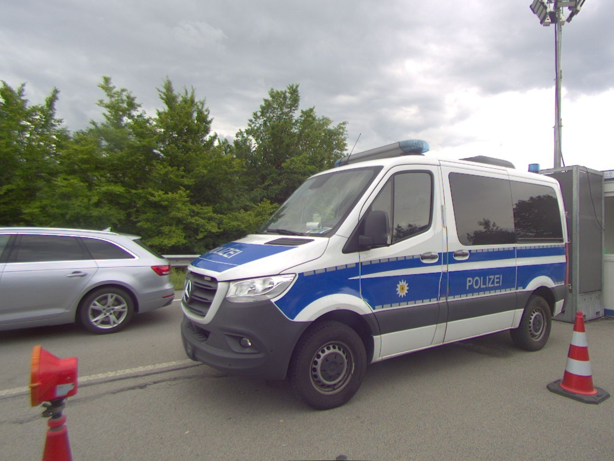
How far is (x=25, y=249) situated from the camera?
5.29 m

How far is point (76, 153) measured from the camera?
1328 cm

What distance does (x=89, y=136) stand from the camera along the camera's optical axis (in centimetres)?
1405

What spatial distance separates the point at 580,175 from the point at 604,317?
2592mm

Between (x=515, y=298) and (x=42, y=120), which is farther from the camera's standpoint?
(x=42, y=120)

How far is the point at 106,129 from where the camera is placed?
1462cm

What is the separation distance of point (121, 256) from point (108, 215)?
8771 mm

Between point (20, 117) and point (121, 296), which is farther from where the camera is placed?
point (20, 117)

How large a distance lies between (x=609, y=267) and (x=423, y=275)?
5759 millimetres

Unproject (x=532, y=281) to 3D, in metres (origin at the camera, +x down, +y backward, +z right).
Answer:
(0.64, -4.69, 2.92)

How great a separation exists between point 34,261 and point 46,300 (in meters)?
0.51

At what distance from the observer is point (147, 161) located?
16194 millimetres

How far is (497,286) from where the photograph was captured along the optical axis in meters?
4.31

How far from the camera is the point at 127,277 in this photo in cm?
564

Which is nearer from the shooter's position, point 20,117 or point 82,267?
point 82,267

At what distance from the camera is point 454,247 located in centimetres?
398

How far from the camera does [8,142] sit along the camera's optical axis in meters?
13.4

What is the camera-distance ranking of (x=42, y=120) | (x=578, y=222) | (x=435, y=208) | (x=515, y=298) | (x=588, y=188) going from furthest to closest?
(x=42, y=120), (x=588, y=188), (x=578, y=222), (x=515, y=298), (x=435, y=208)

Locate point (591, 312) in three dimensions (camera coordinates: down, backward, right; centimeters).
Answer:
(150, -678, 541)

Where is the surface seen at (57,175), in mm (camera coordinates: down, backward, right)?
(-1791, -13603, -8480)

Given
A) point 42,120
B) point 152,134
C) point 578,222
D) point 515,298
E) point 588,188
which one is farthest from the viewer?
point 42,120

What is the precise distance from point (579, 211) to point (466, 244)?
159 inches

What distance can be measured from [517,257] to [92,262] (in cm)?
577
